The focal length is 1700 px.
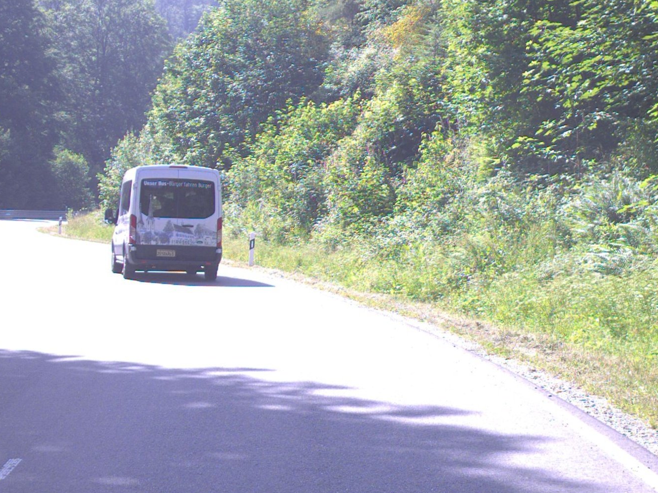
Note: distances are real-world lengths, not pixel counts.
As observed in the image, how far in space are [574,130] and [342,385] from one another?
76.9 ft

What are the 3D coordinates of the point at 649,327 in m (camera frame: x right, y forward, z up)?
(3.99, 21.03, -1.00)

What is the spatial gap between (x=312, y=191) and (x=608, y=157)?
18.9 meters

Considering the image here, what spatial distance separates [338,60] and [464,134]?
3061 cm

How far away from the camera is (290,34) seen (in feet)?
239

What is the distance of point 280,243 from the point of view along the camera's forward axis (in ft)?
172

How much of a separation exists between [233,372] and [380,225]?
2576cm

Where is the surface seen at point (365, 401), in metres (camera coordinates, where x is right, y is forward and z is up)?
(0.29, 13.77, -1.24)

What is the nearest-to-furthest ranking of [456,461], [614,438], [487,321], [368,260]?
[456,461] → [614,438] → [487,321] → [368,260]

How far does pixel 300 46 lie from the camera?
76.2 metres

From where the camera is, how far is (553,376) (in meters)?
15.9

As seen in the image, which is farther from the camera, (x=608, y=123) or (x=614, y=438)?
(x=608, y=123)

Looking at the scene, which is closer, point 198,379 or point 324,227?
point 198,379

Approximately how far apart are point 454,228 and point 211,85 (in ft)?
143

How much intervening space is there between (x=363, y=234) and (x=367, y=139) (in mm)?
4039

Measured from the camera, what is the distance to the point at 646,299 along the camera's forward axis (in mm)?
22553

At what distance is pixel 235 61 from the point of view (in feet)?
249

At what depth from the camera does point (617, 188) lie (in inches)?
1155

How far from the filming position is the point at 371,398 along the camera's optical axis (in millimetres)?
14063

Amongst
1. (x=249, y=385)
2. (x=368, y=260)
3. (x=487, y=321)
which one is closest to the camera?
(x=249, y=385)

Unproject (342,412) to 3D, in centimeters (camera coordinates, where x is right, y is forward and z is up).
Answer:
(10, 1297, -126)

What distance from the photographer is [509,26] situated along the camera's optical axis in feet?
123

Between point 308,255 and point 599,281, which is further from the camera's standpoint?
point 308,255
